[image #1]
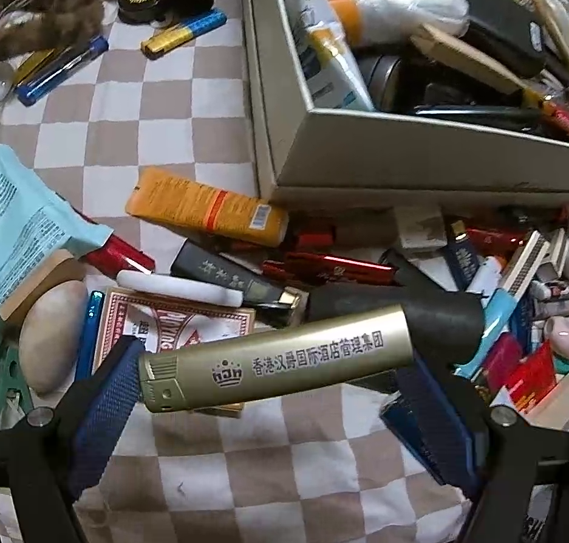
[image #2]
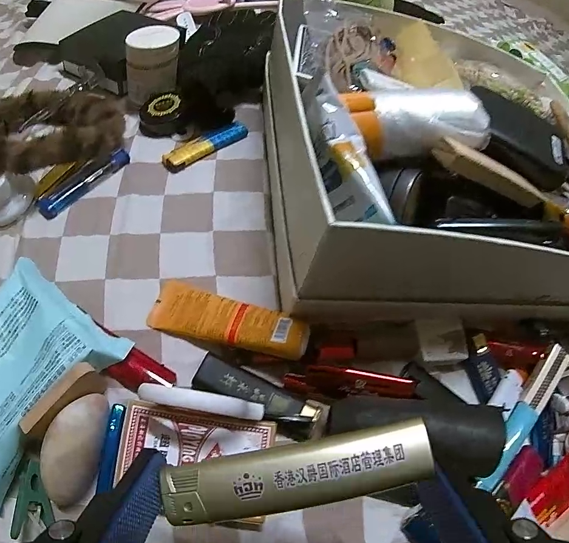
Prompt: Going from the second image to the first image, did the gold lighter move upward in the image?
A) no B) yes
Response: B

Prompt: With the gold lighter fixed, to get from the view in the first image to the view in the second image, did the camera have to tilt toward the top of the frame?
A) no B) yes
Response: B

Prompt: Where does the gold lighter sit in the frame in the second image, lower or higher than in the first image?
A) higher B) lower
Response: B

